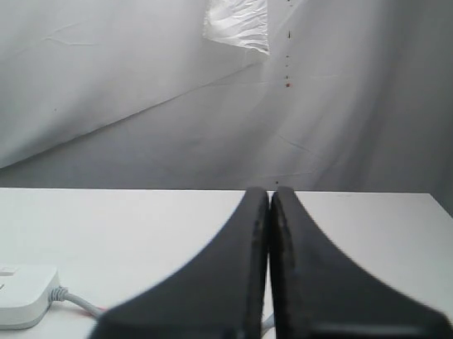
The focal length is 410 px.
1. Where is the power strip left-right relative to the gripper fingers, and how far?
left by 23.5 centimetres
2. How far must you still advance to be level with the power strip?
22.9 centimetres
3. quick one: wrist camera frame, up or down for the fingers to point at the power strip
down
